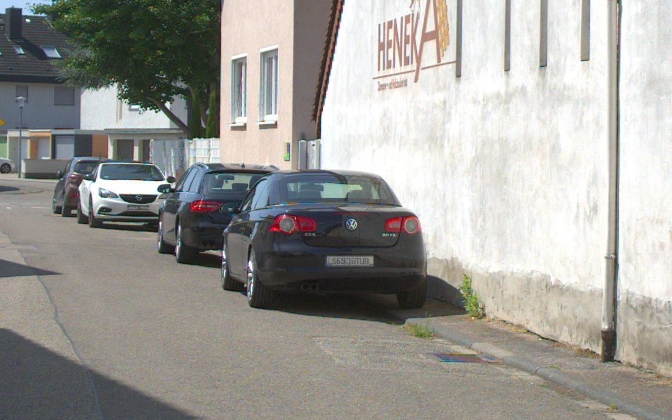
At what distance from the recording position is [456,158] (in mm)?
20606

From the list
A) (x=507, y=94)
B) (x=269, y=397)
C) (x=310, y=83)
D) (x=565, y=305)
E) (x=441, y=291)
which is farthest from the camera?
(x=310, y=83)

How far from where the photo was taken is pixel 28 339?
15.7m

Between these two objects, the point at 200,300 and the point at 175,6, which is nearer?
the point at 200,300

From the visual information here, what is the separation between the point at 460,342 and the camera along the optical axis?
17.1 meters

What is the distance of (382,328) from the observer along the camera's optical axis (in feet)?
57.9

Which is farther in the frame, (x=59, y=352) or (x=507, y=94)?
(x=507, y=94)

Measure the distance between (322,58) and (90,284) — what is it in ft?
41.9

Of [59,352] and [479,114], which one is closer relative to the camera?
[59,352]

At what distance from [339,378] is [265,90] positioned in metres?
25.1

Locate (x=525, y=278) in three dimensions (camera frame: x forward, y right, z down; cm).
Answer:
(1769, 173, 62)

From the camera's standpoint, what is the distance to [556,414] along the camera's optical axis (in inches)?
465

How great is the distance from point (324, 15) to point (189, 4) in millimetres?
15917

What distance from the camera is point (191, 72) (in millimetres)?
53850

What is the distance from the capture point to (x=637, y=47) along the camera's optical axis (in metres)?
14.5

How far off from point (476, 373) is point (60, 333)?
384cm

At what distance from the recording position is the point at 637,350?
14.4 metres

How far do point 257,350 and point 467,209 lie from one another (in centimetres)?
547

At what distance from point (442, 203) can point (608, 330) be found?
241 inches

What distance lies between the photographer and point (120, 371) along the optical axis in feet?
44.4

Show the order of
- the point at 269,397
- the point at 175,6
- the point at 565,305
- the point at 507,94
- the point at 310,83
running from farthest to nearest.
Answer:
the point at 175,6, the point at 310,83, the point at 507,94, the point at 565,305, the point at 269,397

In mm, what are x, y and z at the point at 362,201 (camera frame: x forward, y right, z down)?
(19241, 256, -84)

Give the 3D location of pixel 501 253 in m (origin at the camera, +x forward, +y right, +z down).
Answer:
(18.60, 1.59, 0.41)
